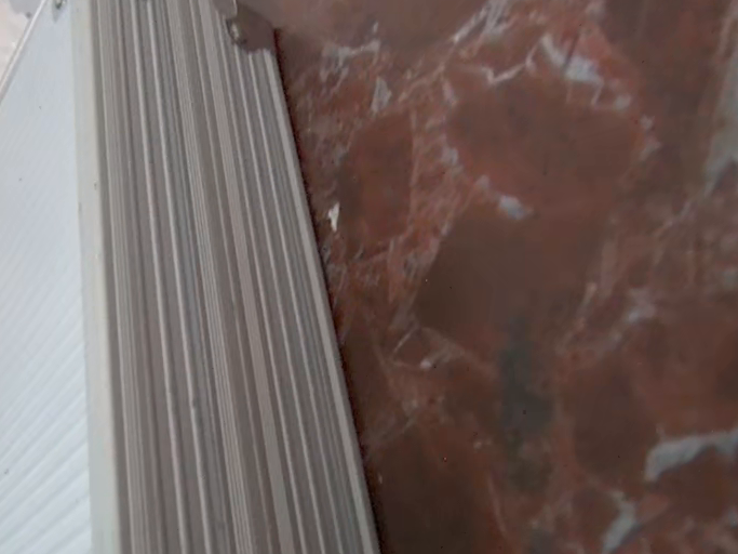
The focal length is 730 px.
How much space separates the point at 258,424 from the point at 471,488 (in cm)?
4.2

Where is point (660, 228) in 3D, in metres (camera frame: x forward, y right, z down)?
(0.130, 0.046, -0.006)

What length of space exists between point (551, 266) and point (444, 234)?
0.027m

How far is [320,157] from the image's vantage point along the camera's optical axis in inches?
7.80

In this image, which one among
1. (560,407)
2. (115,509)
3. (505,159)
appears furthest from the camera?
(505,159)

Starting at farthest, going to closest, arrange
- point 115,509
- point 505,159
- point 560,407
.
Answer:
1. point 505,159
2. point 560,407
3. point 115,509

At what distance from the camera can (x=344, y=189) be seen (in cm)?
18.9

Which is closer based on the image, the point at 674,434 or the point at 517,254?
the point at 674,434

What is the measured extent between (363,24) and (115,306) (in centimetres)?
10.3

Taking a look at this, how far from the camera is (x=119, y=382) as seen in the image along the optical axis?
0.125 metres

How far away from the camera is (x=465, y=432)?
14.6cm

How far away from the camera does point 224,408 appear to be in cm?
13.8

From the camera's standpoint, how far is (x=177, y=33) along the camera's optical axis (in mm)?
191

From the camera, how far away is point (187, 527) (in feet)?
0.390

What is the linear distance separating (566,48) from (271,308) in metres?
0.076

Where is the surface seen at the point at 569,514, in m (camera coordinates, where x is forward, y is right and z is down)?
(0.128, 0.033, 0.038)

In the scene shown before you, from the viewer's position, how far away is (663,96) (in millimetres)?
136

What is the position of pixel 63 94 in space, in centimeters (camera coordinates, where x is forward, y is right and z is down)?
(17.4, -7.6, -4.2)

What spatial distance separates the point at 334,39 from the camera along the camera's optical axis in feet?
0.678

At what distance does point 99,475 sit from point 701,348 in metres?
0.098

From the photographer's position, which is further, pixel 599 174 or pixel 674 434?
pixel 599 174

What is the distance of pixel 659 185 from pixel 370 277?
6.5cm

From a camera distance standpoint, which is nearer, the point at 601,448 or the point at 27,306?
the point at 601,448
